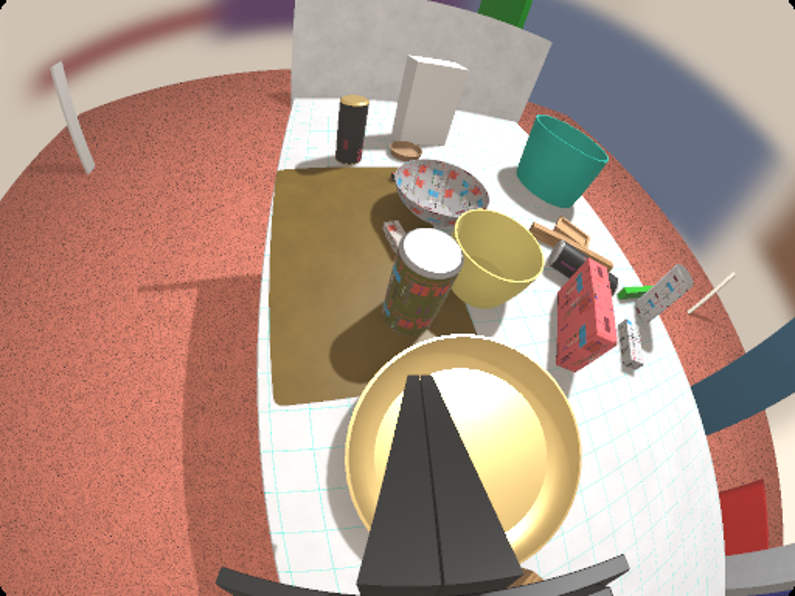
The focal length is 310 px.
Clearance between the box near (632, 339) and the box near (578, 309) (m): 0.108 m
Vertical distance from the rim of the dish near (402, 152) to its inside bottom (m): 0.012 m
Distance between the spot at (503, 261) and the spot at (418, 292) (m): 0.218 m
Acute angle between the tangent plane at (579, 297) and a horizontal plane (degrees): 90°
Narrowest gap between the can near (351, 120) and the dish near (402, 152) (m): 0.068 m
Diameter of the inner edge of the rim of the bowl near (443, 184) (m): 0.155 m
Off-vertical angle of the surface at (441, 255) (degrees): 90°
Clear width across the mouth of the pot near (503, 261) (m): 0.124 m
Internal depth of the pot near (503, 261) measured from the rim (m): 0.082 m
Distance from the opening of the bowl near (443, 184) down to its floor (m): 0.059 m
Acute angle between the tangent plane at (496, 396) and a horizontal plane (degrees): 0°
